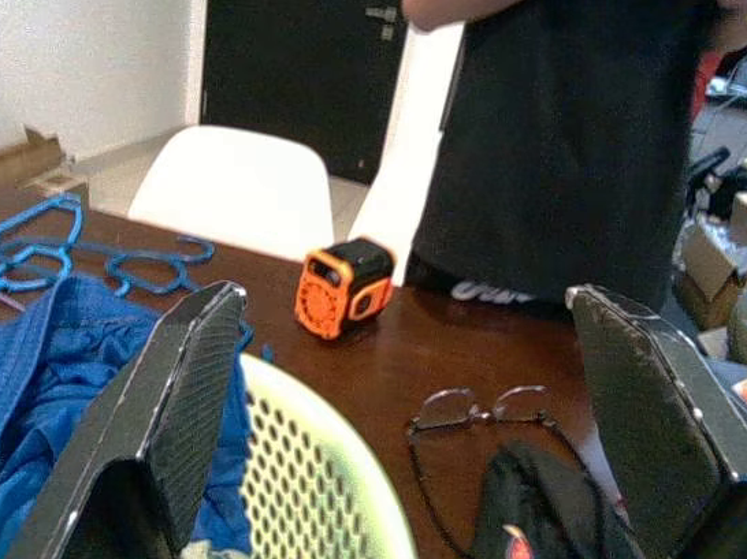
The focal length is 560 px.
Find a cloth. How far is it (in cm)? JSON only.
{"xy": [558, 187], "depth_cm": 61.3}
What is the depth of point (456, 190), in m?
0.658
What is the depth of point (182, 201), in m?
0.832
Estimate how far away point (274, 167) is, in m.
0.855
